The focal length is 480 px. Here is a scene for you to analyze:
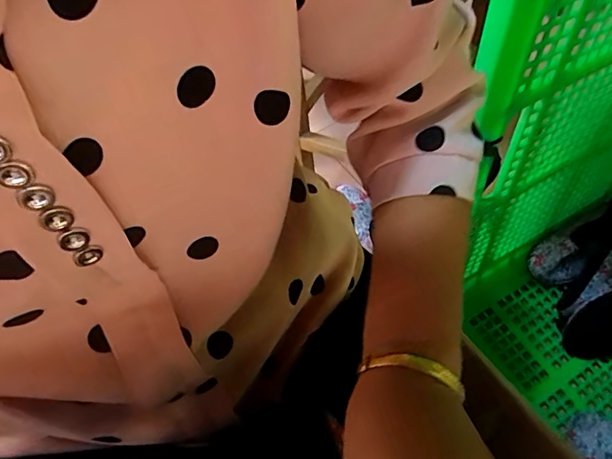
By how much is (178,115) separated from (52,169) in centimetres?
5.3

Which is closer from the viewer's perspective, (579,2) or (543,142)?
(579,2)

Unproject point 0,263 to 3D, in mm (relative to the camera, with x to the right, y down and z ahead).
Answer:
(-129, 15, 220)

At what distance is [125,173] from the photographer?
0.715 feet

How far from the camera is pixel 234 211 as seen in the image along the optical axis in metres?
0.25

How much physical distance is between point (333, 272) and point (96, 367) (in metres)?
0.18

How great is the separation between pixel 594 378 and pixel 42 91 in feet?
2.50

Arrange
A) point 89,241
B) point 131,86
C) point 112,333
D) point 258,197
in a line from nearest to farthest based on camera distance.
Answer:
point 131,86 < point 89,241 < point 258,197 < point 112,333

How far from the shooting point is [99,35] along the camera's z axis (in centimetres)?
18.2

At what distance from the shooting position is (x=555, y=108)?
0.49m

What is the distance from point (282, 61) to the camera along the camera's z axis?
0.21 metres

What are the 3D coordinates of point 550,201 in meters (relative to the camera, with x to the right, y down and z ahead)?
(0.360, -0.041, 0.674)

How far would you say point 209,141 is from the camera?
0.742ft

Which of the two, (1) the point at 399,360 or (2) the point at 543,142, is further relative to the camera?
(2) the point at 543,142

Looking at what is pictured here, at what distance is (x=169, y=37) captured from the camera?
0.20 m

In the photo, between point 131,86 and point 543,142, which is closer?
point 131,86

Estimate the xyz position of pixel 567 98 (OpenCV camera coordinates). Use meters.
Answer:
(0.279, -0.140, 0.488)

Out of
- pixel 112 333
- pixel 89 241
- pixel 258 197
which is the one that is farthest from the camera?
pixel 112 333

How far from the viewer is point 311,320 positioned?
0.38 metres

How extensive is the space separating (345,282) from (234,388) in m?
0.12

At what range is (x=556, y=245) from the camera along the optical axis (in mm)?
740

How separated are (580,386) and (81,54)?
2.474 feet

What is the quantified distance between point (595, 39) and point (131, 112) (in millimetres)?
432
